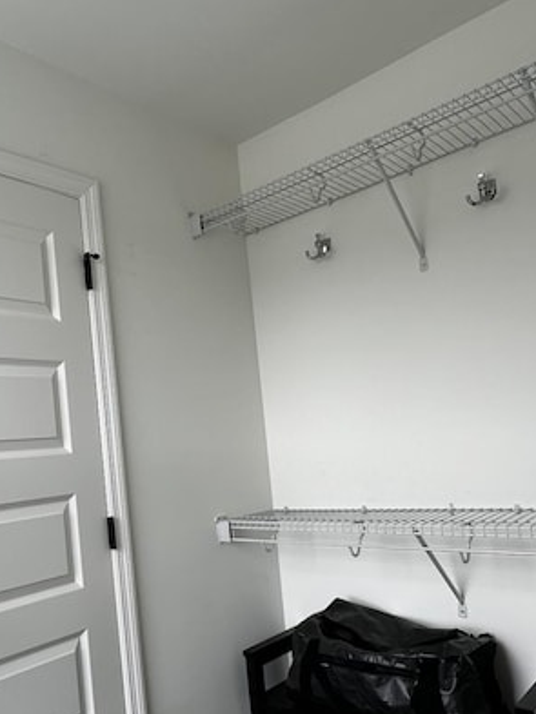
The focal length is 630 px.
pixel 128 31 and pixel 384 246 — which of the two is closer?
pixel 128 31

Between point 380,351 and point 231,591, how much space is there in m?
0.98

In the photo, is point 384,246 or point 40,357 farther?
point 384,246

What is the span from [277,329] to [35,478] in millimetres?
1192

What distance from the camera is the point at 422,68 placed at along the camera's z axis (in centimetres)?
224

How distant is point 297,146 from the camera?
98.6 inches

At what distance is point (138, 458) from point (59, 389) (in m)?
0.36

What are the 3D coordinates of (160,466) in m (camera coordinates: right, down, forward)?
(-0.36, 0.36, 2.01)

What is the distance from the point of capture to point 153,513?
1.95 meters

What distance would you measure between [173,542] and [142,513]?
163 mm

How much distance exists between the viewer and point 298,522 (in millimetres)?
2075

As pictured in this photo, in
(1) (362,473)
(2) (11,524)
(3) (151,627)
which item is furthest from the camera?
(1) (362,473)

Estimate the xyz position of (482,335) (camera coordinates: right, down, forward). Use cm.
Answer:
(63, -5, 208)

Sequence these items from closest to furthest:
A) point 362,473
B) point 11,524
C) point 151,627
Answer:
point 11,524 < point 151,627 < point 362,473

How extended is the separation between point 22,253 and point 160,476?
0.81m

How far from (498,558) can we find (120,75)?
6.25ft

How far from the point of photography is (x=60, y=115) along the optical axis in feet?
6.36

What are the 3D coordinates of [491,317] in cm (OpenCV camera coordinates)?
(65, -10, 206)

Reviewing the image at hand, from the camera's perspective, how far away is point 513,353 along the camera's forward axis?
2.03m

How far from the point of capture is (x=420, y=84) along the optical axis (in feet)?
7.33

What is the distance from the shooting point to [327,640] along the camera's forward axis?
1.94m

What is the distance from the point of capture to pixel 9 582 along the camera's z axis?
148 cm

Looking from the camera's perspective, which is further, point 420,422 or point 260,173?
point 260,173
